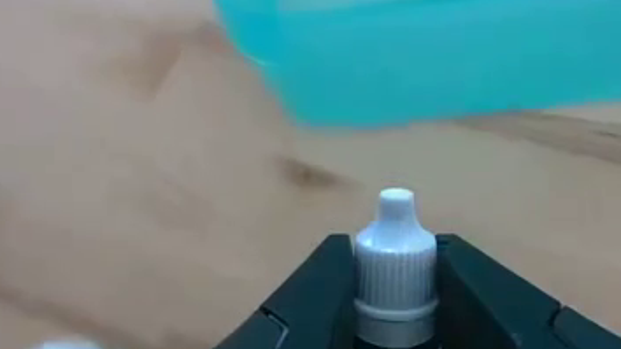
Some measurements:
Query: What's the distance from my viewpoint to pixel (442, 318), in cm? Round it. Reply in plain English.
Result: Its depth is about 10 cm.
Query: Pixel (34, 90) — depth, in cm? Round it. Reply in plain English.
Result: 22 cm, roughly.
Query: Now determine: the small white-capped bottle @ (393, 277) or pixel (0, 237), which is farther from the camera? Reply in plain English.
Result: Pixel (0, 237) is deeper.
